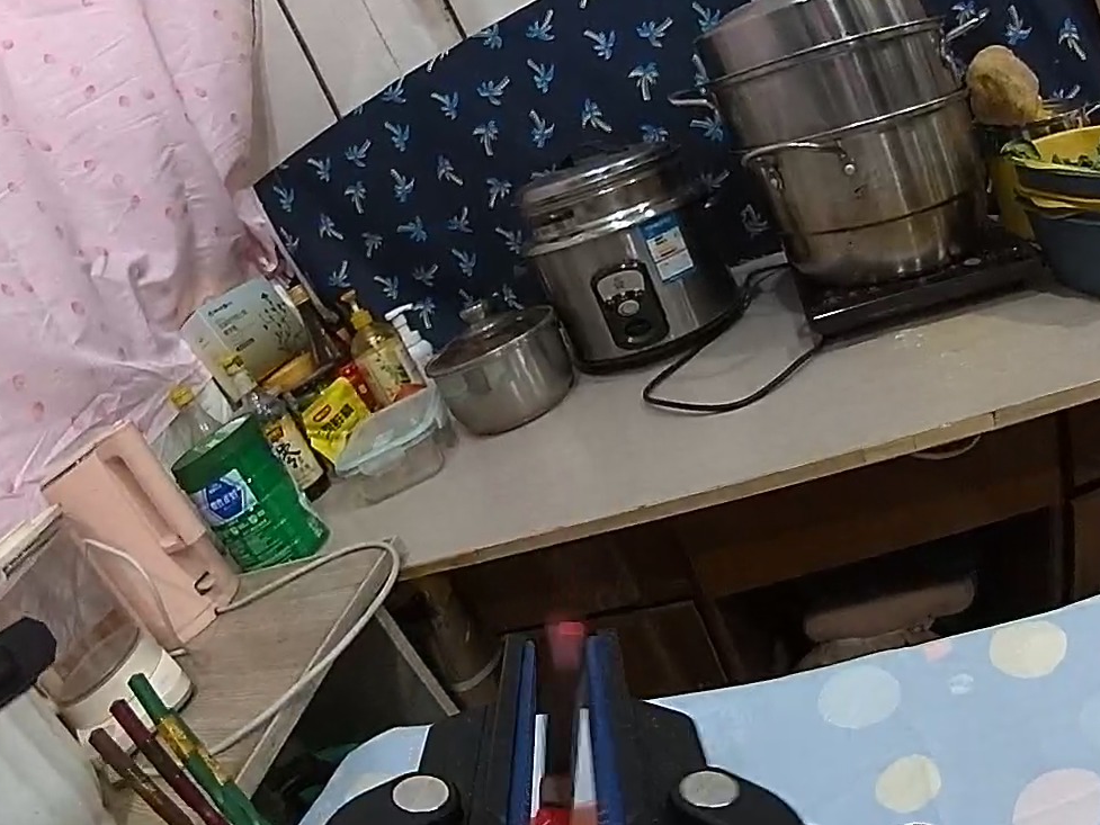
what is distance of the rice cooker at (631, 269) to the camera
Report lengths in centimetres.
79.5 cm from the camera.
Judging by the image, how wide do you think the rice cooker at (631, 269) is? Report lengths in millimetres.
226 mm, roughly.
